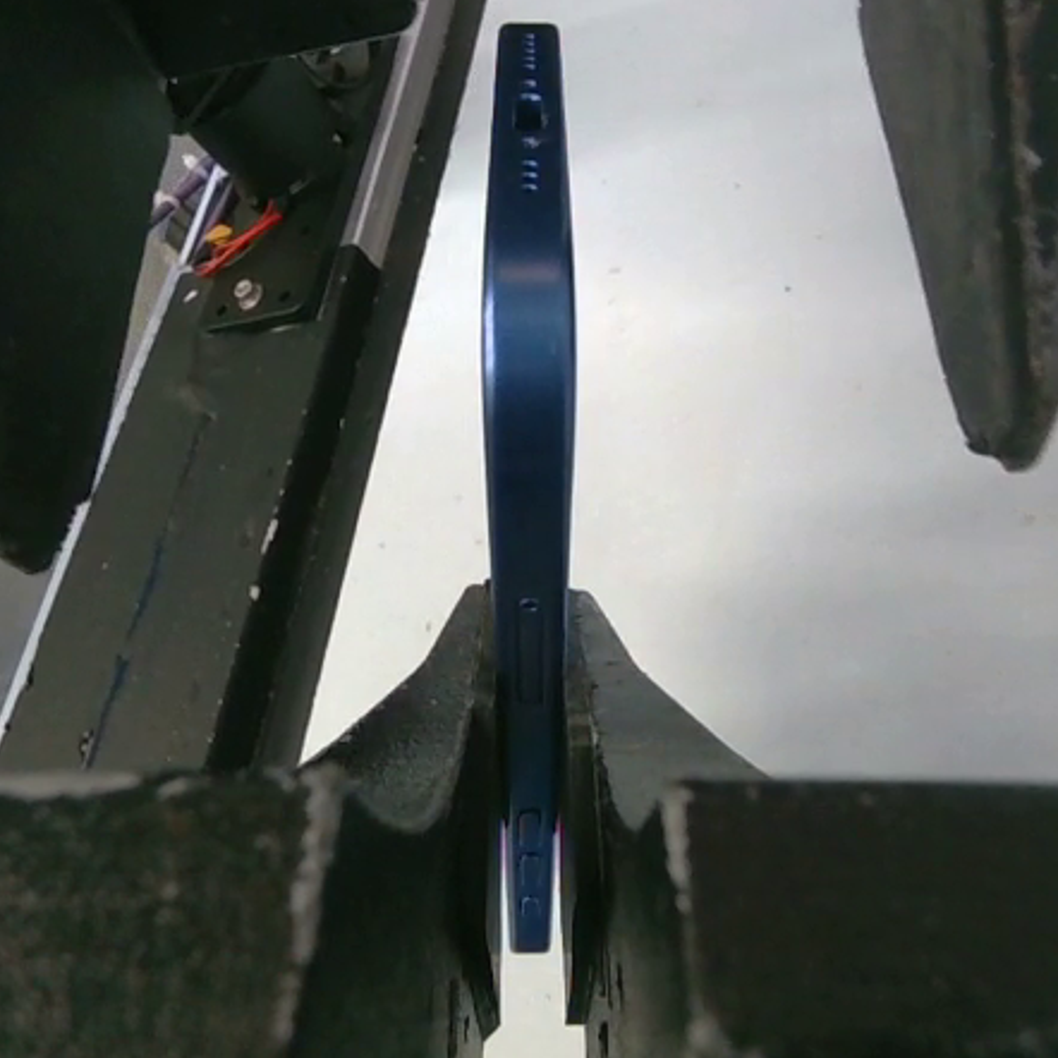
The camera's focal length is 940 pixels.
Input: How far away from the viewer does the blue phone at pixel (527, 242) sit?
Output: 8.5 centimeters.
